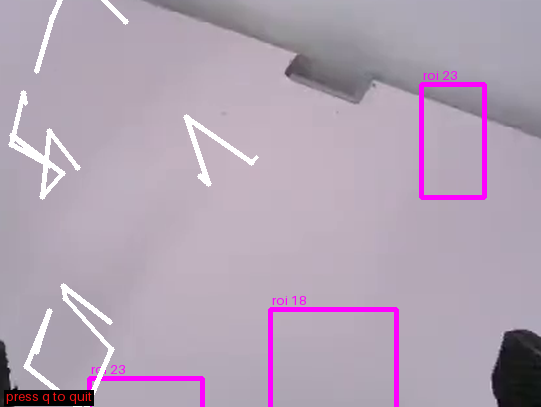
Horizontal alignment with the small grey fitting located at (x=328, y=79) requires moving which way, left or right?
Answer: Right
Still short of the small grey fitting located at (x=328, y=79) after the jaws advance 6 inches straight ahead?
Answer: Yes
